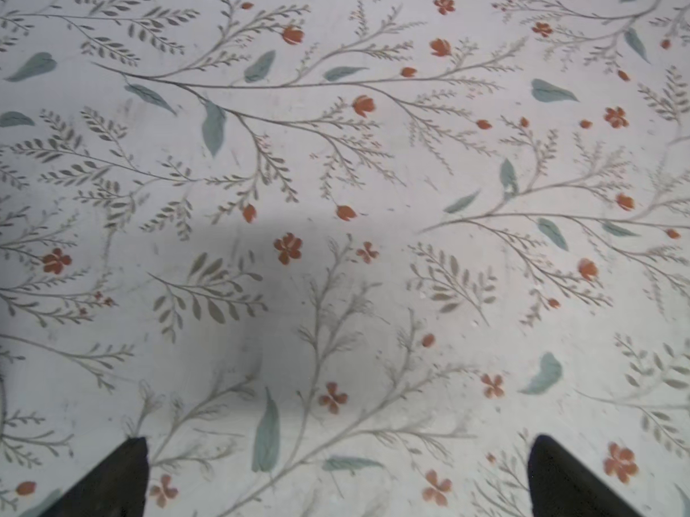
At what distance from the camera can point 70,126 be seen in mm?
235

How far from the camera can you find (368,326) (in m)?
0.210

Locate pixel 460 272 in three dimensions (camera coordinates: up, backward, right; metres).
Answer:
(-0.007, -0.222, 0.066)

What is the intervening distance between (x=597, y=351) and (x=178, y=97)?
0.946 ft

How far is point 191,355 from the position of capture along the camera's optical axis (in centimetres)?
20.0

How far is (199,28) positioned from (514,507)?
330mm

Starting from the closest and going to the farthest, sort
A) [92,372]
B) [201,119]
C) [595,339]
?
[92,372] < [595,339] < [201,119]

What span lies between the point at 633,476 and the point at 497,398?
0.234 feet

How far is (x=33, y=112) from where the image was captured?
9.30 inches

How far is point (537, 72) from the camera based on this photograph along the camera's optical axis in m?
0.269

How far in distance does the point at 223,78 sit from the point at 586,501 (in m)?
0.269

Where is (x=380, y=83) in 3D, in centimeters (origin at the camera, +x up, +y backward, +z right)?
(11.2, -25.9, 2.4)

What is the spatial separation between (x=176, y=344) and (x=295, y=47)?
199 mm

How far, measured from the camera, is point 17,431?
0.608ft

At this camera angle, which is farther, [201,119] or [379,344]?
[201,119]

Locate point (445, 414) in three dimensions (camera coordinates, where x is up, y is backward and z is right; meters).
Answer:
(-0.074, -0.200, 0.051)

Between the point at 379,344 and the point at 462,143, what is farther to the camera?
the point at 462,143

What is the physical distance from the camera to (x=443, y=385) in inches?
8.02

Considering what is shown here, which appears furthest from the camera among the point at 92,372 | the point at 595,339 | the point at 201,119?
the point at 201,119

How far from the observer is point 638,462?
7.82 inches

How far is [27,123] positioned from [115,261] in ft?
0.363

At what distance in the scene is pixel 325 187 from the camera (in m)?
0.233
